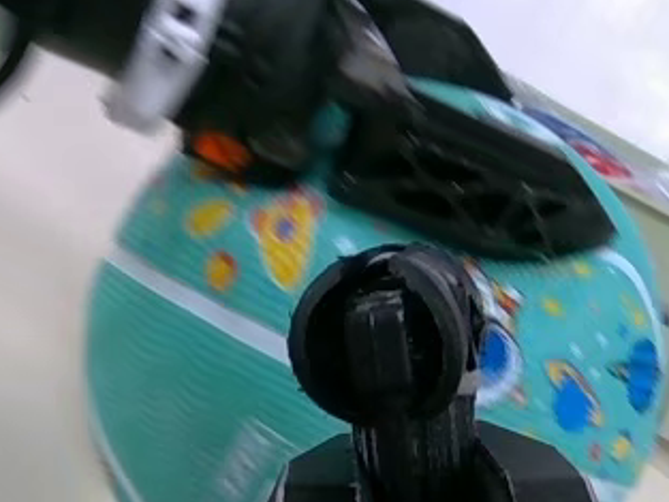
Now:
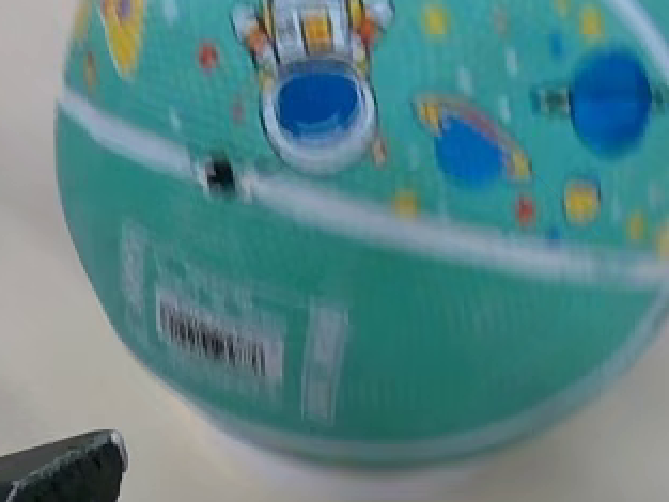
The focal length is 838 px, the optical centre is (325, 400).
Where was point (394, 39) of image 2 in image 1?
[521, 312]
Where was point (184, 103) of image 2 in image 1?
hidden
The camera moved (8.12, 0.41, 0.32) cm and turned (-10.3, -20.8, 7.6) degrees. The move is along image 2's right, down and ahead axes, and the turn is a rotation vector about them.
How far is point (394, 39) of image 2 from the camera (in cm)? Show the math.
Same point in image 1: (521, 312)
Lens distortion: small
With the camera's turn undone = (521, 312) rotated by (10.3, 20.8, -7.6) degrees = (878, 69)
Disparity in x = 878 - 394 = 484 px
Pixels from centre = 878 - 325 = 553 px
Depth = (focal length × move right - pixels from centre × move ahead) / disparity = (838 × 8.12 - 553 × 0.32) / 484 = (6804.56 - 176.96) / 484 = 6627.6 / 484 = 13.7 cm
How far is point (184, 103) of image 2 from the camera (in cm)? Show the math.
Same point in image 1: hidden, so can't triangulate
Depth by eye ≈ 14.7 cm
